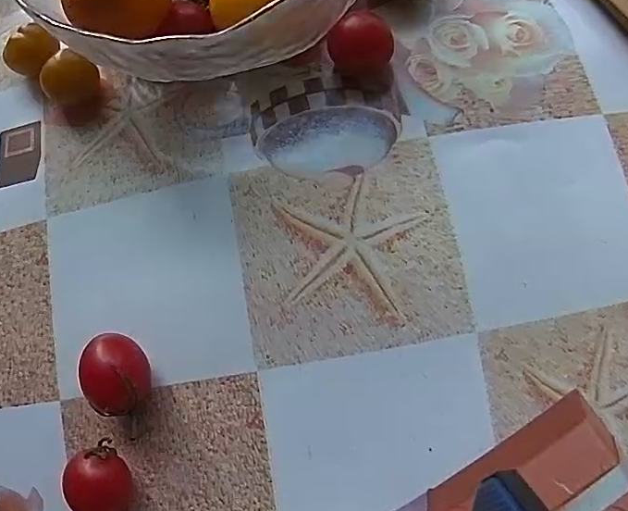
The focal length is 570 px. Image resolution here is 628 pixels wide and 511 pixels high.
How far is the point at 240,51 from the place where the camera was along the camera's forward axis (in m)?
0.158

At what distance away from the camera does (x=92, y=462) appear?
0.147 meters

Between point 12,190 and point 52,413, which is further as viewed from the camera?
point 12,190

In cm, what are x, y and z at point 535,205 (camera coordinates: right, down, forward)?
(7.1, -1.7, 17.3)

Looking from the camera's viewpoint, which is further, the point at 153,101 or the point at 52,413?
the point at 153,101

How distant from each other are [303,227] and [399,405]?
6.1 cm

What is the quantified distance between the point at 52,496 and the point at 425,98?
18.2 centimetres

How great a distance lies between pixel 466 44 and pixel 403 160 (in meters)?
0.053

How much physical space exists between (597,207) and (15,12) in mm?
247

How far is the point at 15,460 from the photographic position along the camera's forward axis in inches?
6.43

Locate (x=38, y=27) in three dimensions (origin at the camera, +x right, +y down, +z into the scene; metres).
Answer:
(-0.101, -0.090, 0.186)

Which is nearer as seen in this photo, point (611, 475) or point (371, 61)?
point (611, 475)

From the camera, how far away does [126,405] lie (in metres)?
0.158

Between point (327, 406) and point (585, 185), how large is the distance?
0.111m

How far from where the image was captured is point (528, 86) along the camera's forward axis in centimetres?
18.4

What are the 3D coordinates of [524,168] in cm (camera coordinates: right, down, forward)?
(6.9, -2.9, 17.7)

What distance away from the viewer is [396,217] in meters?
0.176

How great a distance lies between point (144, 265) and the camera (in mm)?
178

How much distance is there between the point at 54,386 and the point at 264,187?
0.096m

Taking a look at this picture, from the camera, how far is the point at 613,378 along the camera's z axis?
0.516 feet

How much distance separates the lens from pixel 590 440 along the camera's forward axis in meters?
0.153
